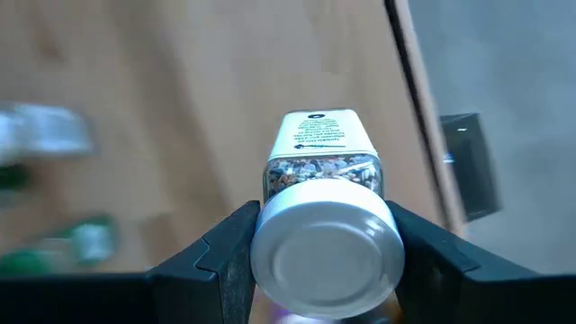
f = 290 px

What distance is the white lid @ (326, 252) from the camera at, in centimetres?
roughly 8.0cm
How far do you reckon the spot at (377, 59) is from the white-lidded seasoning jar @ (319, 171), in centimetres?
roughly 21.5cm
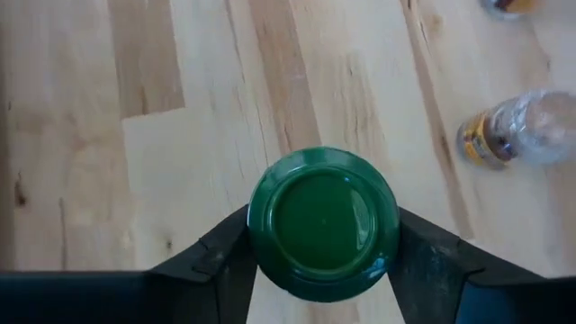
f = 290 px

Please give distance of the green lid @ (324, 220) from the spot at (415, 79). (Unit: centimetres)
roughly 17.7cm
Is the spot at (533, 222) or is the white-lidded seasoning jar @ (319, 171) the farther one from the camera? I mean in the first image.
the spot at (533, 222)
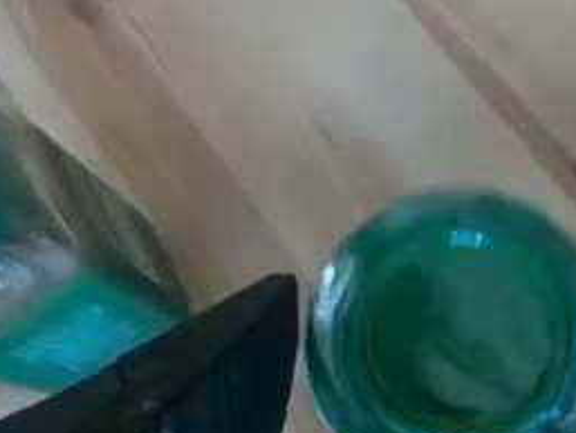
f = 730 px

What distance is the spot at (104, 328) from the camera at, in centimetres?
roughly 18.3cm
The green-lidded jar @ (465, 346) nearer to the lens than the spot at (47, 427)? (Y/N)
N
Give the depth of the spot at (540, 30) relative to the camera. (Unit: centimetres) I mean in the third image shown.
roughly 23.3cm
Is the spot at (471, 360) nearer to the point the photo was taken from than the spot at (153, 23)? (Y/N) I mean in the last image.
Y
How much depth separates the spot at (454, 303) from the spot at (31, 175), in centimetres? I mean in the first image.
roughly 24.0cm
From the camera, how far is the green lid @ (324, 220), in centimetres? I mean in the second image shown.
roughly 8.0cm
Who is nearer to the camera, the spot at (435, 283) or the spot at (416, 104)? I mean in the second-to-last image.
the spot at (435, 283)
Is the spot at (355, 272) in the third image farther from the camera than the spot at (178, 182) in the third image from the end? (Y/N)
N
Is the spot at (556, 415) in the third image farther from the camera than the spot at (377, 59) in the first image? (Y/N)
N
